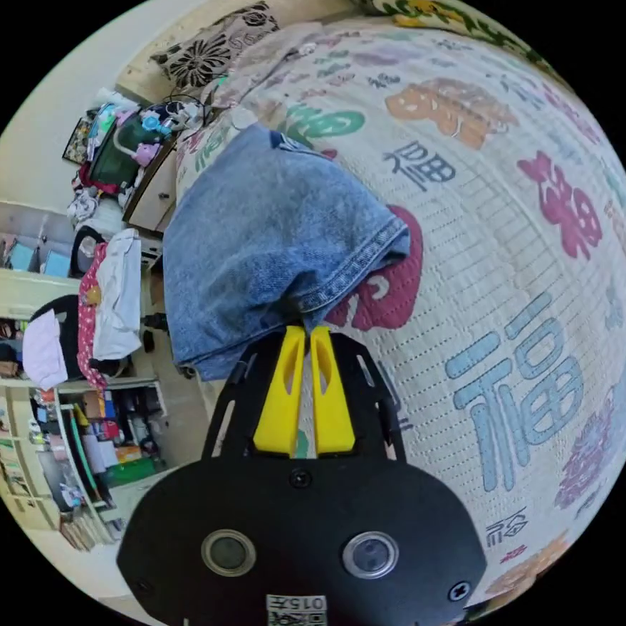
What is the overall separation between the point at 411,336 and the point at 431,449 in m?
0.093

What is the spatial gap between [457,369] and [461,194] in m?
0.146

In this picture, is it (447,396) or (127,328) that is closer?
(447,396)

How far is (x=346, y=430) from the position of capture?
0.206 feet

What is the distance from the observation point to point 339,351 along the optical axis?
9.8cm

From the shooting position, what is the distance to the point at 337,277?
126 mm

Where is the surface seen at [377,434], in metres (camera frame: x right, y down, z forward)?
(0.023, 0.043, 0.061)

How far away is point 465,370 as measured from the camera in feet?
0.387

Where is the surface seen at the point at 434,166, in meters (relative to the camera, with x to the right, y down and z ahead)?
(0.117, -0.141, 0.141)

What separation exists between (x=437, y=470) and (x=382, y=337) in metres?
0.124

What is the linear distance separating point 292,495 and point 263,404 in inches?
1.46

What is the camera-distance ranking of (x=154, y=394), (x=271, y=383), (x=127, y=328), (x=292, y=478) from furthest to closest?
1. (x=154, y=394)
2. (x=127, y=328)
3. (x=271, y=383)
4. (x=292, y=478)

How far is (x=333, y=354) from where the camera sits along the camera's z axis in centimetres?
9.7

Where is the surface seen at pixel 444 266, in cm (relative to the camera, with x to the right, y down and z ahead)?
(10.2, -3.6, 13.3)

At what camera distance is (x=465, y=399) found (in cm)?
11.4

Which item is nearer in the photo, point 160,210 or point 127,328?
point 127,328

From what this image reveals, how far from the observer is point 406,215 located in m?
0.149

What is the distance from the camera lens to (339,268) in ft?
0.412

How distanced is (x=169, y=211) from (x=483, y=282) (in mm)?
1186

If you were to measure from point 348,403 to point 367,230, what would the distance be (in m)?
0.105

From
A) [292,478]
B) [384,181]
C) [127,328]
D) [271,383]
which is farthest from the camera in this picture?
[127,328]

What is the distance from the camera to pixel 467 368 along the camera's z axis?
118mm
